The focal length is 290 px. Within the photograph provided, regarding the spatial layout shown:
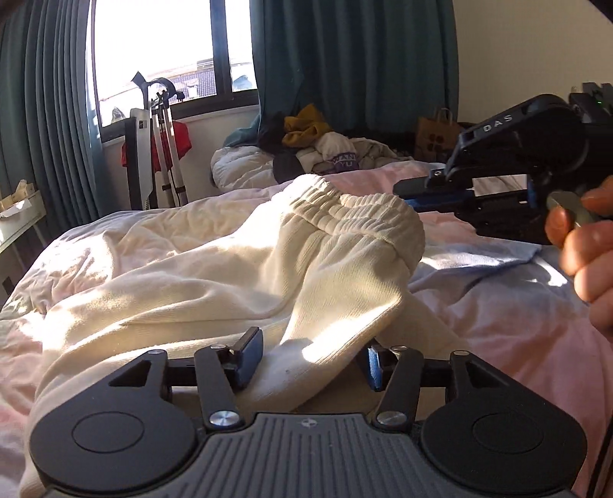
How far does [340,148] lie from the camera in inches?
41.97

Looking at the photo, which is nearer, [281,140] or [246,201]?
[246,201]

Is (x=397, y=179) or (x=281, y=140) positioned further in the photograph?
(x=281, y=140)

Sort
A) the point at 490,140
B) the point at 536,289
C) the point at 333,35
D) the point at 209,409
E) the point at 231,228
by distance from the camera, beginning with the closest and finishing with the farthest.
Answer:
the point at 209,409 → the point at 490,140 → the point at 536,289 → the point at 231,228 → the point at 333,35

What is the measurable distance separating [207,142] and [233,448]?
1.601 m

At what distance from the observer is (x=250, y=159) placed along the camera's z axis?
110.2 cm

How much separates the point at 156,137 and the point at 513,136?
4.372ft

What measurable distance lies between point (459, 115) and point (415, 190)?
203.1 centimetres

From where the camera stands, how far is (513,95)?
1118mm

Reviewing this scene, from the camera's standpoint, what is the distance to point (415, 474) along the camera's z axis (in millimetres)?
42

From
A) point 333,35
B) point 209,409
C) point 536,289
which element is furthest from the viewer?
point 333,35

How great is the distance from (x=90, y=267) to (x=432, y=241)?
0.539 metres

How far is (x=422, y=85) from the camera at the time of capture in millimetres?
1487

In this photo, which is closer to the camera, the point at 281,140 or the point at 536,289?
the point at 536,289

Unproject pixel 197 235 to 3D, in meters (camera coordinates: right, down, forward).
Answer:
(-0.193, -0.056, 0.457)

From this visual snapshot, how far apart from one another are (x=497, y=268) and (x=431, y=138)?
140.9 centimetres

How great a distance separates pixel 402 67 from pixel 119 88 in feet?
5.660

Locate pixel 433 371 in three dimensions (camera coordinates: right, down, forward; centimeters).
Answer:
(4.4, 3.7, 9.0)

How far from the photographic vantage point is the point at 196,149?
136.7 cm

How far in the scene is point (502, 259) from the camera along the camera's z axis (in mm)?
333

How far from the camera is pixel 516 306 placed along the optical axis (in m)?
0.260

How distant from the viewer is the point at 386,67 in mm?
1374

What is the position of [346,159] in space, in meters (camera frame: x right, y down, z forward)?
(0.141, -0.432, 1.074)
